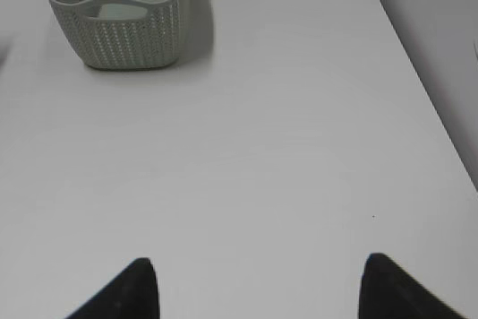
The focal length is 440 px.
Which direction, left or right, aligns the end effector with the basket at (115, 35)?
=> Left
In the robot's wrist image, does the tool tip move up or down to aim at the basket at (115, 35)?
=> Up
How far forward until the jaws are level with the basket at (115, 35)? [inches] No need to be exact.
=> ~16 inches
